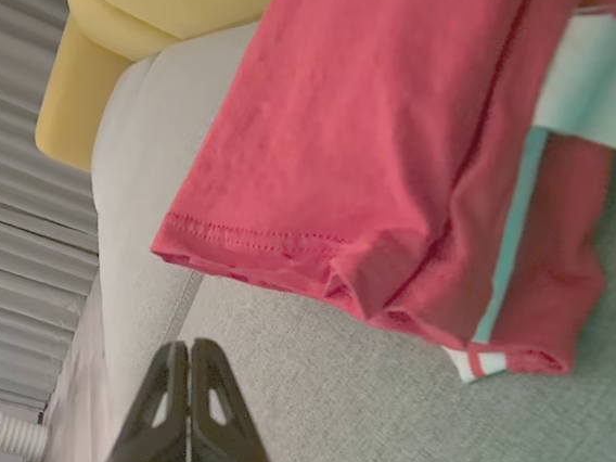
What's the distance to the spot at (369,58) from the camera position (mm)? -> It's about 160 mm away.
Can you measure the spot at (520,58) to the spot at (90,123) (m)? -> About 2.796 m.
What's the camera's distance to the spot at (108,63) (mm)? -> 2549 mm or so.
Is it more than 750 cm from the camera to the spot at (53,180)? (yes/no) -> no
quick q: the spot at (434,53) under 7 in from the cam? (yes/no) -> yes
